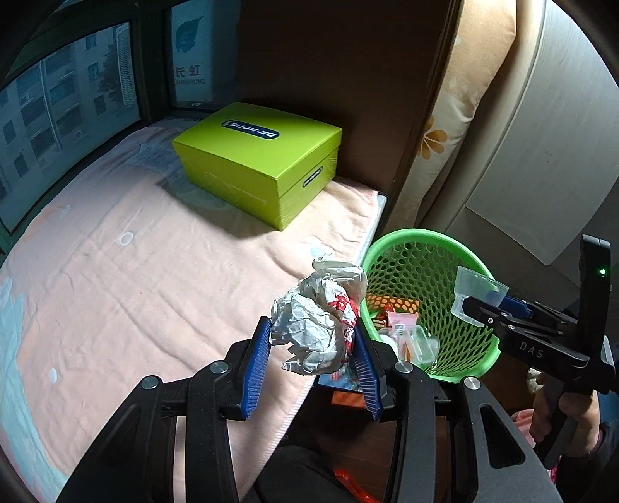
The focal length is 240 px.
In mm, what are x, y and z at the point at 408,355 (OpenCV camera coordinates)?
(206, 190, 436)

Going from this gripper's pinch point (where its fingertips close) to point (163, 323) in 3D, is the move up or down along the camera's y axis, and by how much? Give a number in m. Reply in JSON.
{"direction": "down", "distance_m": 0.028}

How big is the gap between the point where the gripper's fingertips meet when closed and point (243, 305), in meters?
0.121

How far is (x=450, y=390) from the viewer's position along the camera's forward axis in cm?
6.5

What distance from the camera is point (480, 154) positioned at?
0.443 m

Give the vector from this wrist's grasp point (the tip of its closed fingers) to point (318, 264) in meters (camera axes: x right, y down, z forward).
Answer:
(0.006, -0.034, 0.006)

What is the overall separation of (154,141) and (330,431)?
966 millimetres

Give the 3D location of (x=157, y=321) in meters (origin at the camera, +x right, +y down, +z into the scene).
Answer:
(-0.160, 0.061, 0.210)

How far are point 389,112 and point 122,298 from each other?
41.4 centimetres

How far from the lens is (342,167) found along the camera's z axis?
360 millimetres

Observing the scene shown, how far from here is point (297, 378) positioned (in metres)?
0.195

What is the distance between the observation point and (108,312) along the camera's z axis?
20.5 centimetres

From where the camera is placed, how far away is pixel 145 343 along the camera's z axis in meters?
0.194

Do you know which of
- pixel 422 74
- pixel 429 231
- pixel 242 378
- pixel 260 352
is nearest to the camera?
pixel 242 378

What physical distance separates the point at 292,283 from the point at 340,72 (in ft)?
0.933

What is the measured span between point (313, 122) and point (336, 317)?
274 mm

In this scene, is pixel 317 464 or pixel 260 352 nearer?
pixel 260 352

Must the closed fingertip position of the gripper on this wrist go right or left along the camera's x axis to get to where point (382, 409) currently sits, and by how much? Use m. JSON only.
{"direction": "right", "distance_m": 0.023}

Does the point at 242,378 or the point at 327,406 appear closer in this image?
the point at 242,378

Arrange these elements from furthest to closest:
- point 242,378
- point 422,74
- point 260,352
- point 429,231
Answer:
point 429,231, point 422,74, point 260,352, point 242,378

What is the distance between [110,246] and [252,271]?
230 millimetres

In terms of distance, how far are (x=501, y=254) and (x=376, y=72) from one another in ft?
2.022

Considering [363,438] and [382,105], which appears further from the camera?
[363,438]

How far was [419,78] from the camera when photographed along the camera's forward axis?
0.205 meters

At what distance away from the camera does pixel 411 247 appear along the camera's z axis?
39.9cm

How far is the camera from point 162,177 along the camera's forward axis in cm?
35.4

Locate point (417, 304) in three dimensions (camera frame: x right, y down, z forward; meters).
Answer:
(0.250, 0.094, 0.504)
